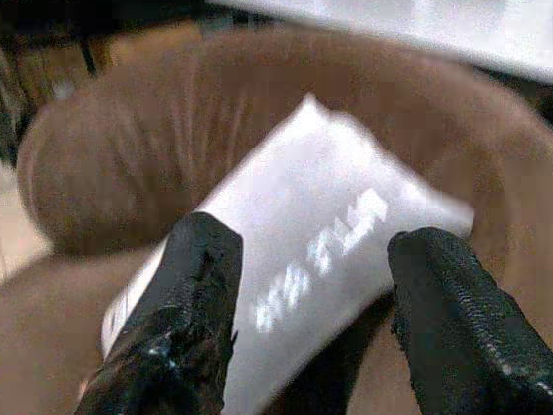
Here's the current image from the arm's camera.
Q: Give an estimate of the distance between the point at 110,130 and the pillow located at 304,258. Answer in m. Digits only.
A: 0.449
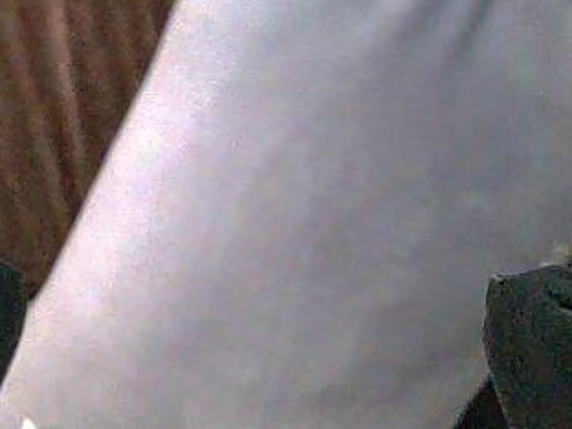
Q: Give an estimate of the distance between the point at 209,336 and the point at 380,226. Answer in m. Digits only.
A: 0.106
